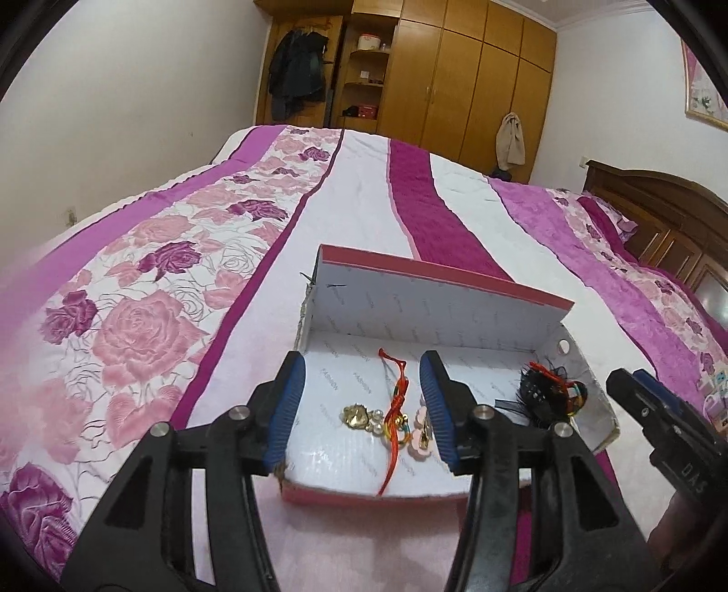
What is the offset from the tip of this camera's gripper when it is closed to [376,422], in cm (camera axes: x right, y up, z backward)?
(1.3, -5.9, -5.1)

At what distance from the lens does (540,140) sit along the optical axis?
6.674 ft

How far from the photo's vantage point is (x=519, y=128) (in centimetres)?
197.5

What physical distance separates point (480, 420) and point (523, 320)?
0.748 feet

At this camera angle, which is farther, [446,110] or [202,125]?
[446,110]

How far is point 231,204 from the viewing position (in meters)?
0.480

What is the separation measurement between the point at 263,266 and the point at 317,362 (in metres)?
0.150

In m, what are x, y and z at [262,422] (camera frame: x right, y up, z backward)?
(-0.028, -0.039, -0.072)

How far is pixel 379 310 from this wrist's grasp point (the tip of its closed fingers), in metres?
0.118

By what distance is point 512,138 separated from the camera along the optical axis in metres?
2.025

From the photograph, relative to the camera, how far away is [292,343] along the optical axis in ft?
0.765

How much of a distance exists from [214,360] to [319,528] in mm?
149

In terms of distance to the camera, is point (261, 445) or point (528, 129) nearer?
point (261, 445)

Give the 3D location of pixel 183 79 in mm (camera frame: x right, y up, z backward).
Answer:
(-1229, 1466, -1241)

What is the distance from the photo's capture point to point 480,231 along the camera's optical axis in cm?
63.3

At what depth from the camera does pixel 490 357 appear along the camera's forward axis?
0.878 ft

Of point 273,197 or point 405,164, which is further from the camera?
point 405,164

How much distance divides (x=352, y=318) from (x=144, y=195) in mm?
600

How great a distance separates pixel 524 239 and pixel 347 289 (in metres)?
0.671

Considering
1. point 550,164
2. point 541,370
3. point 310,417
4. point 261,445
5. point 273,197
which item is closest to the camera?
point 261,445

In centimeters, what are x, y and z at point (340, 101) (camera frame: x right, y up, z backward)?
(-19.0, 192.0, -239.4)

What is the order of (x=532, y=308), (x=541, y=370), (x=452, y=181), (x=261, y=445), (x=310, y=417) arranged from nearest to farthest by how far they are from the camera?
(x=261, y=445) < (x=310, y=417) < (x=541, y=370) < (x=532, y=308) < (x=452, y=181)

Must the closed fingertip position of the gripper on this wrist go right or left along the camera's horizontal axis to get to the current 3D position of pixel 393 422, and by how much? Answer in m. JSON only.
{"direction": "right", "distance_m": 0.024}

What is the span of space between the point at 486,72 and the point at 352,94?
135.3 centimetres

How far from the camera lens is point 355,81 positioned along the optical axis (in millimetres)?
2272

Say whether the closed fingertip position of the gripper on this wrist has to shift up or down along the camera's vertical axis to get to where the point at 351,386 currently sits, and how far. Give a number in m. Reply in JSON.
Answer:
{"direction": "down", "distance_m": 0.041}

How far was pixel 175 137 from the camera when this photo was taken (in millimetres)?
1451
